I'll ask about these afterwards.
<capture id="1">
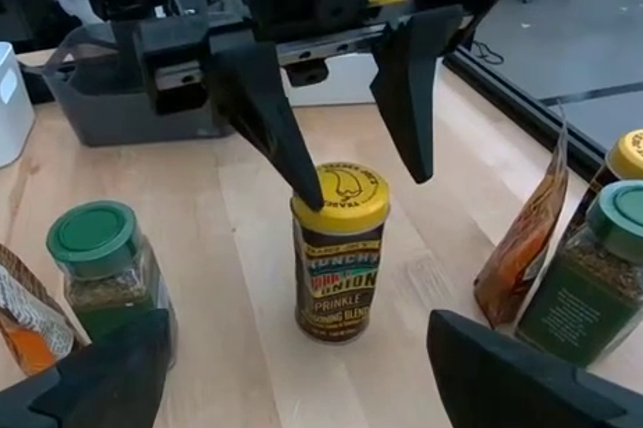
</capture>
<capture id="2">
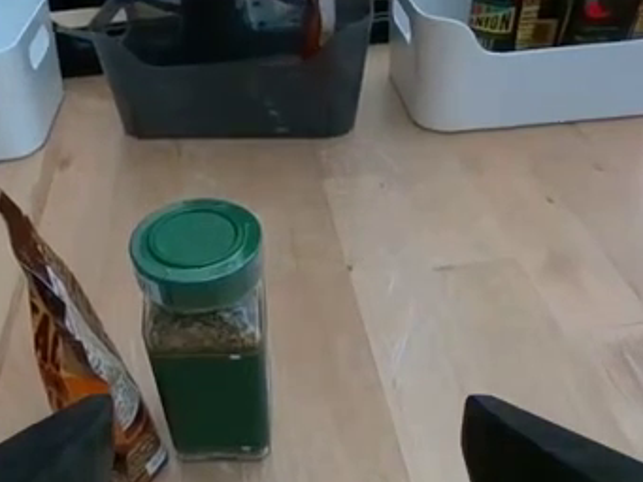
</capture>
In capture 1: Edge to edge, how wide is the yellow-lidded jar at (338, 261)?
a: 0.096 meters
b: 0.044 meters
b
